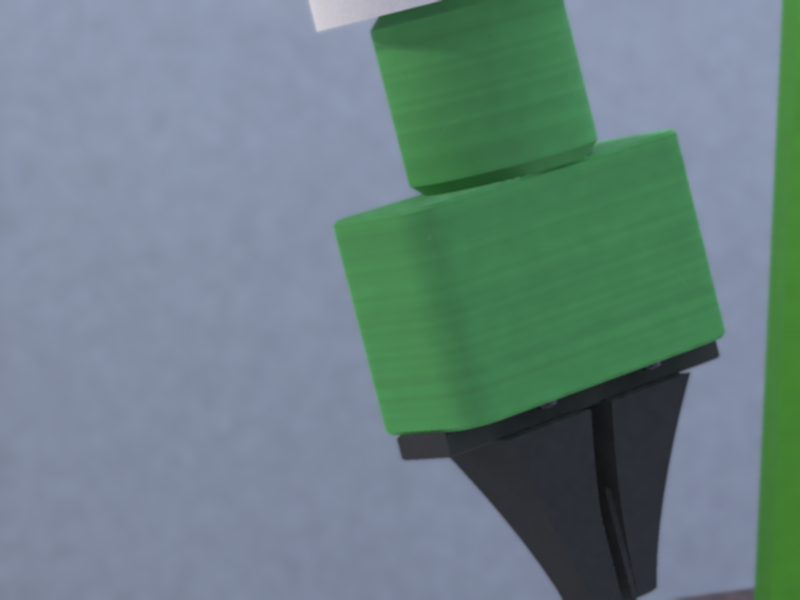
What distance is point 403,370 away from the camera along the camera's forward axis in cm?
72.7

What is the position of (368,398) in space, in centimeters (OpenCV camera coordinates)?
(-4.3, 13.3, 422.9)

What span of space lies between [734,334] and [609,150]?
3.894 metres

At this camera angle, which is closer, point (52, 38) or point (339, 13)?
point (339, 13)

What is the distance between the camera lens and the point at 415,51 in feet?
2.389

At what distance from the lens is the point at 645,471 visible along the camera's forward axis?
75.7cm

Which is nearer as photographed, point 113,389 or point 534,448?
point 534,448

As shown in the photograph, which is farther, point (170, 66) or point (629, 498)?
point (170, 66)

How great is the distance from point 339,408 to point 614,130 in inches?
23.20

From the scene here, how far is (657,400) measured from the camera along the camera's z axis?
756 millimetres

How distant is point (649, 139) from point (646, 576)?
4.16 inches

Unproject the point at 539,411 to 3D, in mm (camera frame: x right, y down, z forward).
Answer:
(33, 26, 738)

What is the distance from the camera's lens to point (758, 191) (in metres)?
4.606

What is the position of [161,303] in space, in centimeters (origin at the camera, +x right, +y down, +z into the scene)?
(-30.6, 0.4, 401.6)

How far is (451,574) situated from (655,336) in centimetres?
362.3

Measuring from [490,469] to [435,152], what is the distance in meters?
0.076

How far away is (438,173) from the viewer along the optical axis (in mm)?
732

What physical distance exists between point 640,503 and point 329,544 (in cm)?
347.8

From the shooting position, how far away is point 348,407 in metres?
4.211

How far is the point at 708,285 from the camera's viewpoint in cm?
76.0

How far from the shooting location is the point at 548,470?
73.6 centimetres
